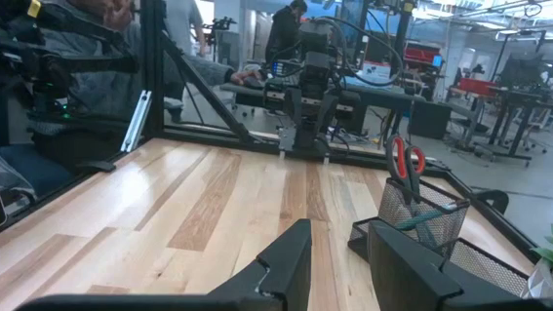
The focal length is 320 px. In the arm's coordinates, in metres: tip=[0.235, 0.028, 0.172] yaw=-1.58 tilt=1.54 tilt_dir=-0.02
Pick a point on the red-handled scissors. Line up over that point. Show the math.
Red-handled scissors: pixel (405, 172)
Spot straight below the gripper: below the image
Error right in the image ≈ 0.136 m
Error up in the image ≈ 0.305 m
Image right, in the arm's axes = (cos(yaw), sin(yaw)) = (cos(-1.58), sin(-1.58)) = (-0.009, -1.000)
Image up, in the arm's axes = (-sin(yaw), cos(yaw)) = (1.000, -0.009)
Move = error right × image right + error up × image up = 0.136 × (-0.009, -1.000) + 0.305 × (1.000, -0.009) = (0.304, -0.139) m
Target = tip + move = (0.235, 0.028) + (0.304, -0.139) = (0.539, -0.111) m
Distance to move = √(0.304² + (-0.139)²) = 0.334 m
Lined up to begin with (within 0.02 m)? 0.334 ≥ 0.02, so no
